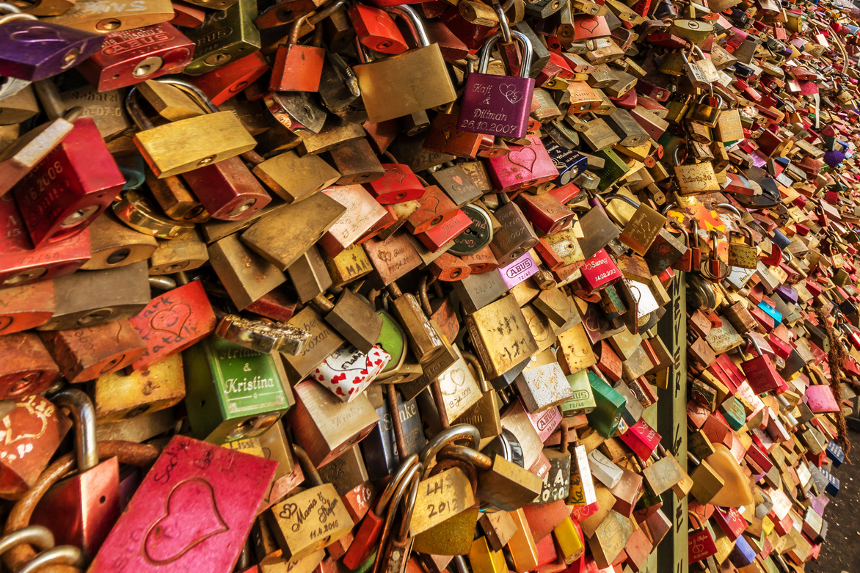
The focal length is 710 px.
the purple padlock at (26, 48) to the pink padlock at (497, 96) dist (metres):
0.224
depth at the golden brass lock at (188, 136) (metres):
0.287
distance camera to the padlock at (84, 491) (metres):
0.267
